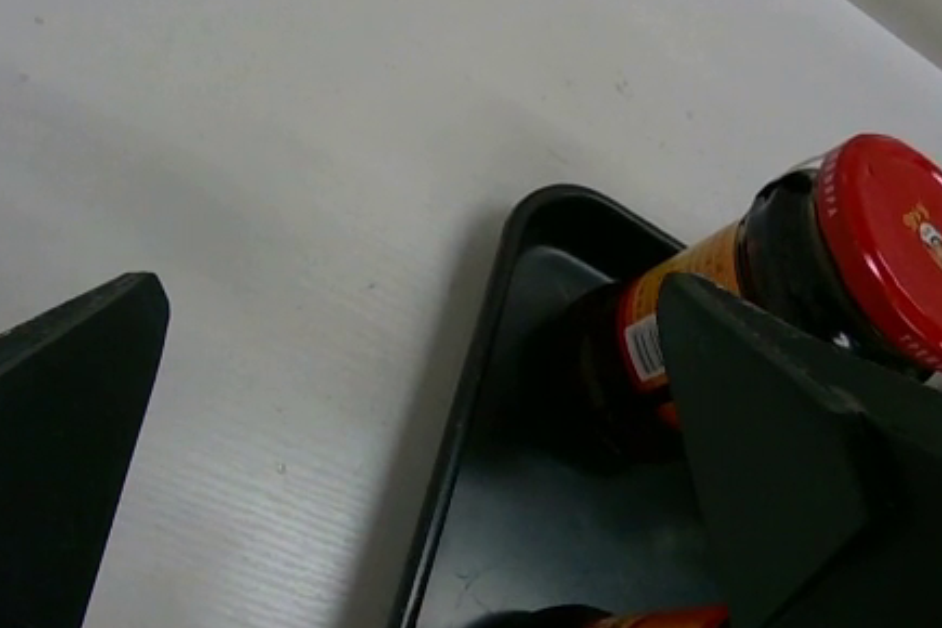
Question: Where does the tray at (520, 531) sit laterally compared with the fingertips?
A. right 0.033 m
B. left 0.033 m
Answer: A

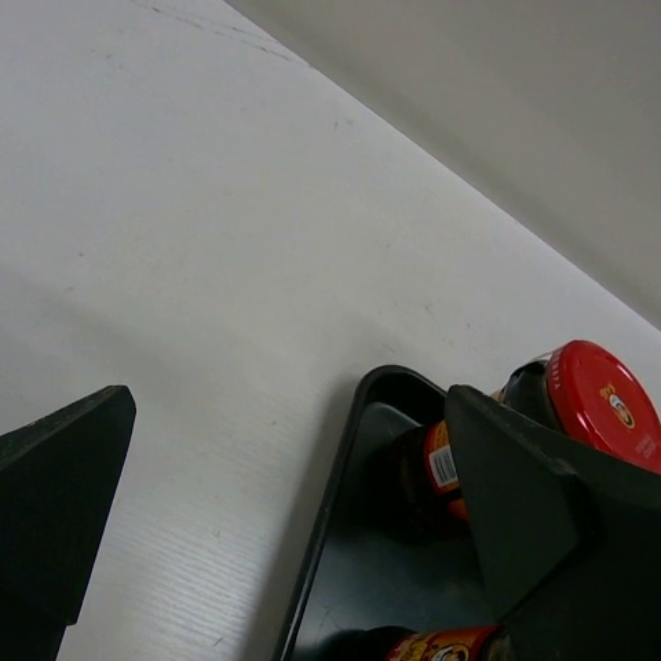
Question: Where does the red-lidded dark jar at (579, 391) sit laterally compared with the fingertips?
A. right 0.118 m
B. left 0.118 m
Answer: A

